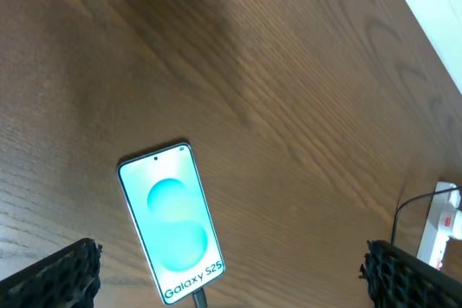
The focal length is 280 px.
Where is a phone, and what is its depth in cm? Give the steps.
Location: (158, 174)
Endpoints: (151, 152), (195, 290)
Apparent span = √((195 - 151)² + (290 - 152)²) = 145 px
True span ≈ 14.3 cm
Distance from the camera = focal length · true span / apparent span = 280 · 14.3 / 145 = 27.6 cm
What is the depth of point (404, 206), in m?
0.512
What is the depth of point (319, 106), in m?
0.375
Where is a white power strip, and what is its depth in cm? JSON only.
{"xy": [447, 221], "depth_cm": 52.0}
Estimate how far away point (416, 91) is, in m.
0.515
